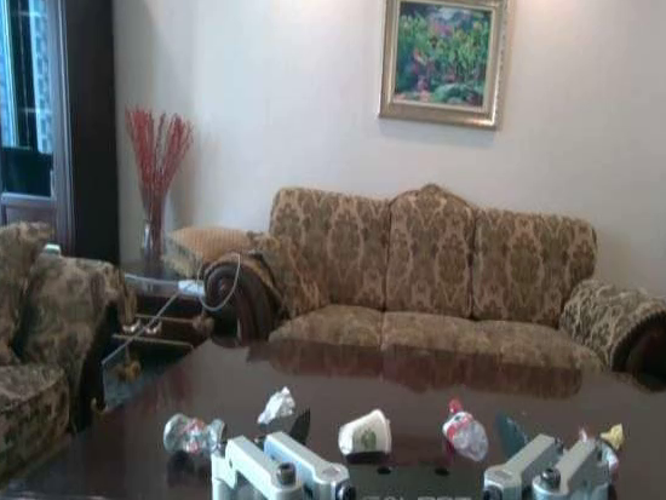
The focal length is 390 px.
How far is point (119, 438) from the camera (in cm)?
79.6
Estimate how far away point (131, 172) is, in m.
2.666
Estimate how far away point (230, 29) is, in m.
2.576
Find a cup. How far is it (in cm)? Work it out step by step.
Position in the image: (365, 432)
Edges: (337, 434), (389, 430)
Apparent size = √((389 - 337)² + (434 - 430)²) = 52 px
Real size ≈ 10.8 cm
Depth = focal length × real size / apparent size = 390 × 10.8 / 52 = 81.0 cm
